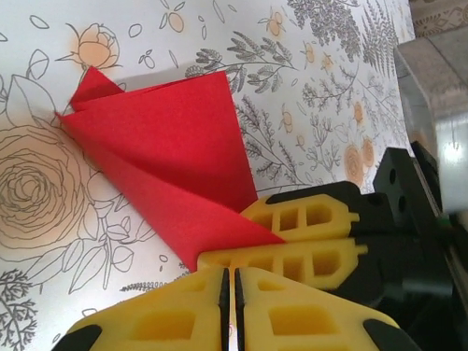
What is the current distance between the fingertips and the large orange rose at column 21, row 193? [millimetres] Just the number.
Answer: 69
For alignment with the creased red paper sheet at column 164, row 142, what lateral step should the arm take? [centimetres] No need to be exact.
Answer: left 3
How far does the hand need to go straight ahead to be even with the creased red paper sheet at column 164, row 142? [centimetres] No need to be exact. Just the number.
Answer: 6
